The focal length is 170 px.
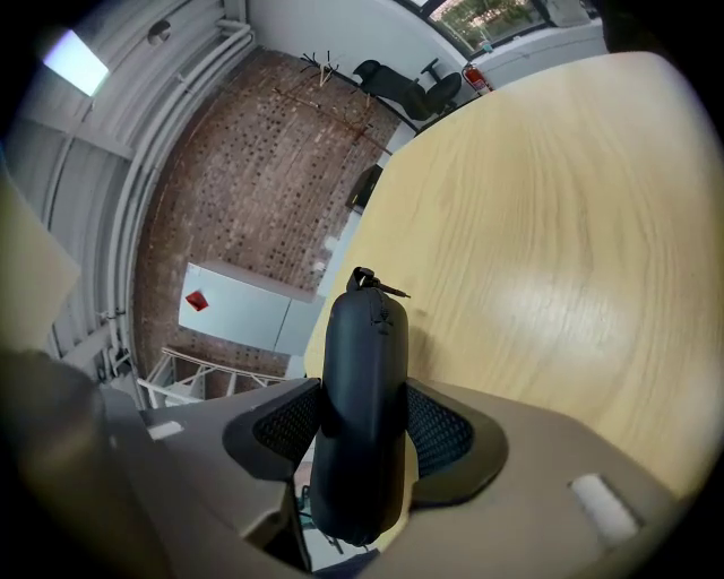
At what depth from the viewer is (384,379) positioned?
3.23 inches

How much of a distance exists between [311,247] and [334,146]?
116.8 centimetres

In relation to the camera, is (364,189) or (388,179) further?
(364,189)

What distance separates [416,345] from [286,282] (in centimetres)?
189.3

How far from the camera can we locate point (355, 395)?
0.259 feet

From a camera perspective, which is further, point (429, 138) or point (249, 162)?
point (249, 162)

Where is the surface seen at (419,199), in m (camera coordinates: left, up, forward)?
(-0.080, 0.132, 0.219)

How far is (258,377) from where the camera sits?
1.887 m

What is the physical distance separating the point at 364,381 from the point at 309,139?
2.213m

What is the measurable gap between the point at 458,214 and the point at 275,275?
6.222 feet

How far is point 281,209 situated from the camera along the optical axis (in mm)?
1559

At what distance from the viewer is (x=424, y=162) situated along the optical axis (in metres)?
0.239

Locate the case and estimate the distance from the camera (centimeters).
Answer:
[360, 408], 7.6 centimeters

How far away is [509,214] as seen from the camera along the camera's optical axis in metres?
0.105

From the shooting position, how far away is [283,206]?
1558 mm

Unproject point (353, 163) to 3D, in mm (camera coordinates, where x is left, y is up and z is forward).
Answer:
(102, 1471, 1678)

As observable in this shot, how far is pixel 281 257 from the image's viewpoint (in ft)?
5.591

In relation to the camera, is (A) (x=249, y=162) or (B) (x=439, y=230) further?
(A) (x=249, y=162)
